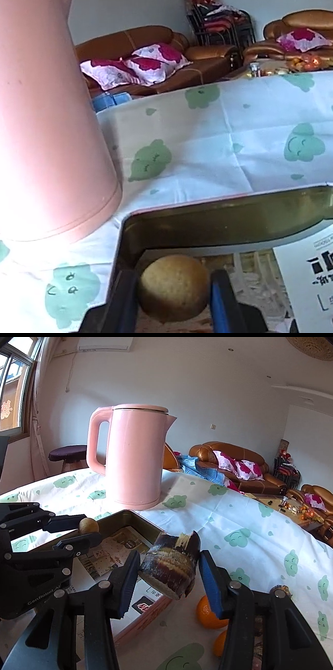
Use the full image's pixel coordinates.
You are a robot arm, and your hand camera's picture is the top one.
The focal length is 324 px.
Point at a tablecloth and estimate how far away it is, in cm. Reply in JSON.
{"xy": [267, 133], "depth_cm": 36.0}
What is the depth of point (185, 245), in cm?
23.0
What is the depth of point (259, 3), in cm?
363.2
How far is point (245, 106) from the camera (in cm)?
37.8
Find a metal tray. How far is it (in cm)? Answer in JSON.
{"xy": [236, 215], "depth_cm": 21.5}
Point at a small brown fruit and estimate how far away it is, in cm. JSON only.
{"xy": [173, 294], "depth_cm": 10.7}
